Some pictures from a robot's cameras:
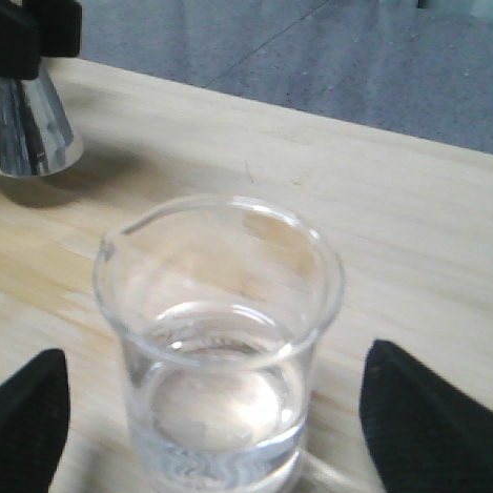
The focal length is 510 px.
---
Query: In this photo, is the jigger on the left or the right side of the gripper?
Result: left
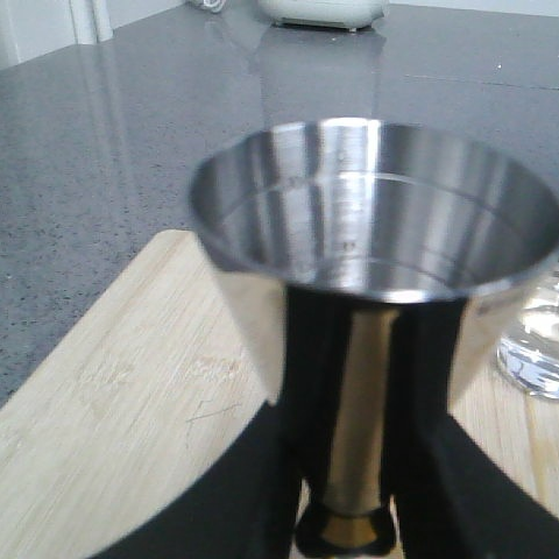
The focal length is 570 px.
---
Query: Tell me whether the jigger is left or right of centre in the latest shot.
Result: right
